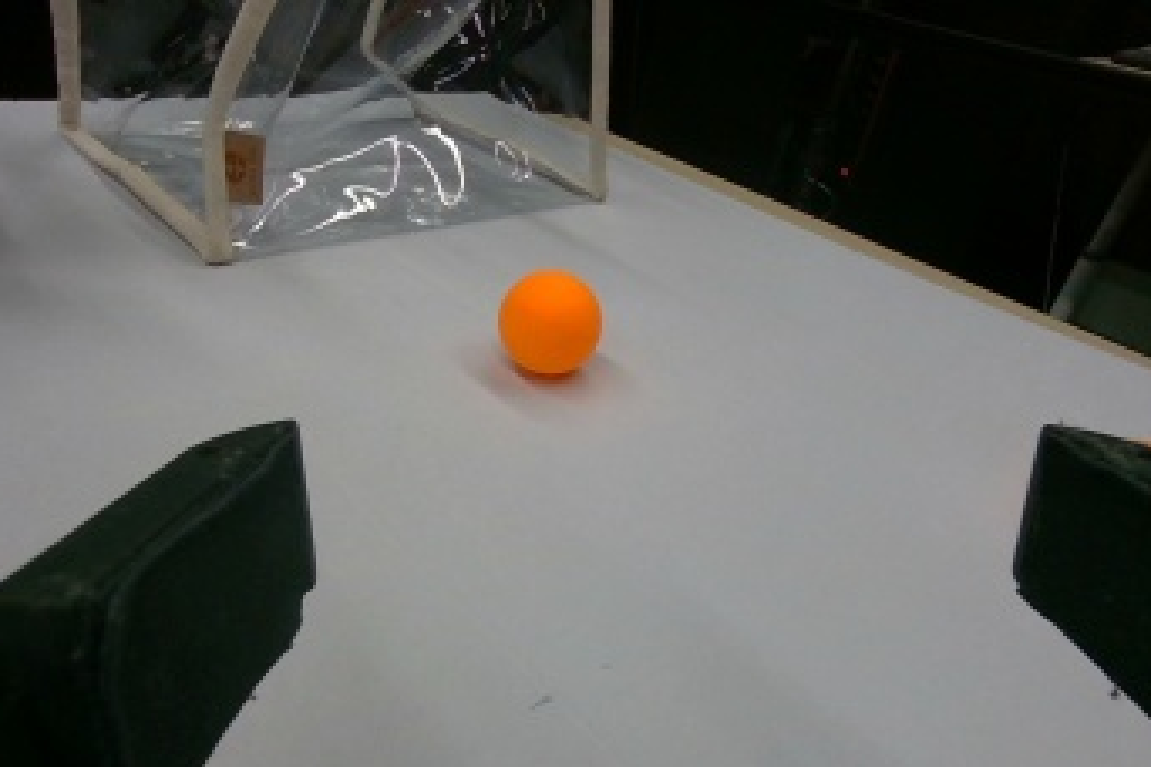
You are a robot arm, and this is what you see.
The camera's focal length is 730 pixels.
What is the true 3D distance from the bag seen at (405, 149) to the orange ping-pong ball seen at (550, 311)?
1. 7 cm
2. 19 cm
3. 30 cm
4. 12 cm
3

Would you mind estimating how wide the orange ping-pong ball seen at (550, 311) is?
1. 4 cm
2. 2 cm
1

Is the orange ping-pong ball seen at (550, 311) nearer the camera than the bag, or is it the reverse?
1. the orange ping-pong ball
2. the bag
1

